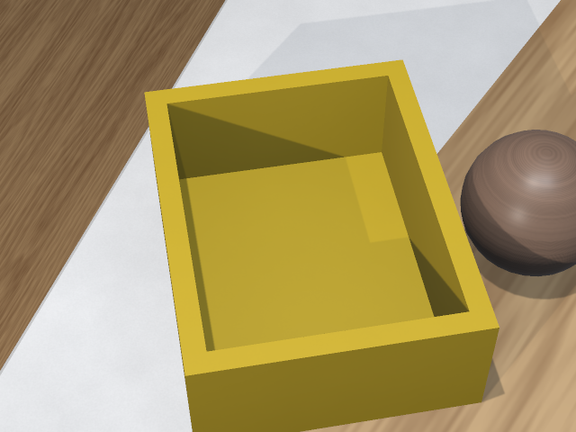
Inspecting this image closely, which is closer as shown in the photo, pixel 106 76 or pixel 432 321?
pixel 432 321

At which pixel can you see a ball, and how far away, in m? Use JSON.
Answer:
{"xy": [524, 202], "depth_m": 0.405}

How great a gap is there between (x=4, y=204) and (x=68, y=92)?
230 millimetres

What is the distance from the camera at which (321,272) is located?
441 millimetres

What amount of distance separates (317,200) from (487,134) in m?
0.083

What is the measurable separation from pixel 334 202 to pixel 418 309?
2.39 inches

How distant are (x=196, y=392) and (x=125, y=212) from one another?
0.118m

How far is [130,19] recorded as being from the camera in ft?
6.011

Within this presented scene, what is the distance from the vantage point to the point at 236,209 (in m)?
0.462

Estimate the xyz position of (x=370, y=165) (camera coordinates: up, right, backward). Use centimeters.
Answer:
(2.1, 3.4, -47.7)

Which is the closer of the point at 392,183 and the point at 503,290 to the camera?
the point at 503,290

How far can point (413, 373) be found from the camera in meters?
0.384

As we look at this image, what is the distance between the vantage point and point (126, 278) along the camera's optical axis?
0.444 meters

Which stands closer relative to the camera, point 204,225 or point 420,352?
point 420,352

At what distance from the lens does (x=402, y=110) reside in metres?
0.436

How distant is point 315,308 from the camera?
0.430 m

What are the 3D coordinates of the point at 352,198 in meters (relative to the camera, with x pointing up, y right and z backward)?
(0.007, 0.026, -0.465)

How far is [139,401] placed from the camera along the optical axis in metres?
0.409
